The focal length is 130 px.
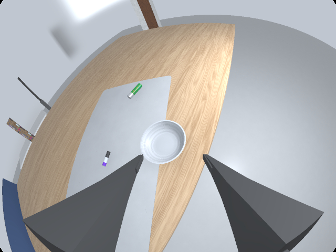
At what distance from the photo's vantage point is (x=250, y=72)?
1142 mm

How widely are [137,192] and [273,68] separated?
181.0cm

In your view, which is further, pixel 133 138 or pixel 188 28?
pixel 188 28

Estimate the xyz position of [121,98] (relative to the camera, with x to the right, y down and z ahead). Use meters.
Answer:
(-0.178, -0.104, 0.459)

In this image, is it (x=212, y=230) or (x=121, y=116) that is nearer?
(x=121, y=116)

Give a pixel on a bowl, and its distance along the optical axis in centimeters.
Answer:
[163,141], 30.9 centimeters

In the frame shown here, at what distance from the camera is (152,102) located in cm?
39.7

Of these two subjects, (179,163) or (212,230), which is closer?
(179,163)

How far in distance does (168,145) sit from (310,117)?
55.48 inches

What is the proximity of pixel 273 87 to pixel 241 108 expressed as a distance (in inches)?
20.04

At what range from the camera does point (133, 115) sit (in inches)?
15.41

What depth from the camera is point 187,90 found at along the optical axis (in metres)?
0.385

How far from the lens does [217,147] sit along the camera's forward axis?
863 mm

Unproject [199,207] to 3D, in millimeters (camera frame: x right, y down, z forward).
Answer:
(201, 516, 687)

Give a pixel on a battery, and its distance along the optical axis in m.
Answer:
(106, 158), 0.323 m

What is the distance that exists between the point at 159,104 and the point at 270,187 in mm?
872

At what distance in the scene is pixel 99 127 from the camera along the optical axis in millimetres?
413

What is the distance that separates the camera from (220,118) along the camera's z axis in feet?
3.196

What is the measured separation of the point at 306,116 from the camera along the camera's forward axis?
0.701m
